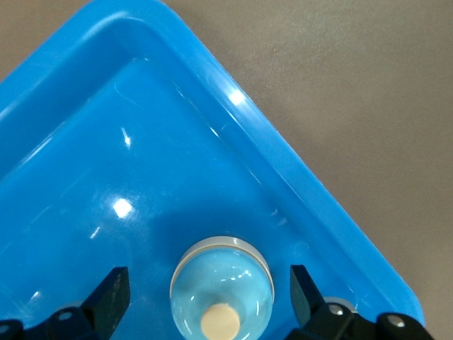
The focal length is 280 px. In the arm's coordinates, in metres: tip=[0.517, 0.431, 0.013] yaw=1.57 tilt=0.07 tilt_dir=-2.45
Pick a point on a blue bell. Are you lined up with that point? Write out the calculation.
Blue bell: at (222, 287)
Going straight down, the gripper lands at: (210, 270)
Offset right in the picture ≈ 0.008 m
Offset up in the picture ≈ -0.001 m
Picture right, in the arm's axes = (cos(yaw), sin(yaw)) = (cos(1.57), sin(1.57)) = (0.001, 1.000)
Picture up, in the arm's axes = (-sin(yaw), cos(yaw)) = (-1.000, 0.001)
Move = offset right × picture right + offset up × picture up = 0.008 × (0.001, 1.000) + (-0.001) × (-1.000, 0.001) = (0.001, 0.008) m
Goal = tip + move = (0.517, 0.431) + (0.001, 0.008) = (0.518, 0.439) m
Length of the move = √(0.001² + 0.008²) = 0.008 m
Lined up (within 0.02 m)? 0.008 < 0.02, so yes
